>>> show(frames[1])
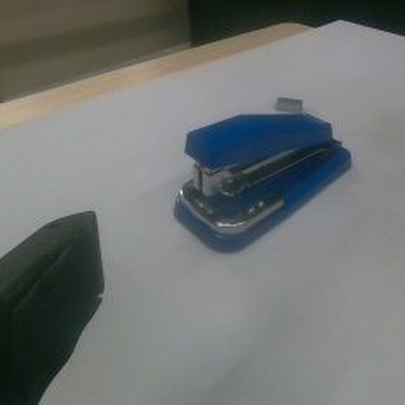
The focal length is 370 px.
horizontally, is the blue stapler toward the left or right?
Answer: right
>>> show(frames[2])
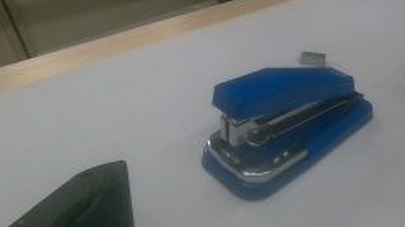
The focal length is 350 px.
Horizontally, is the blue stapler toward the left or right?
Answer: right
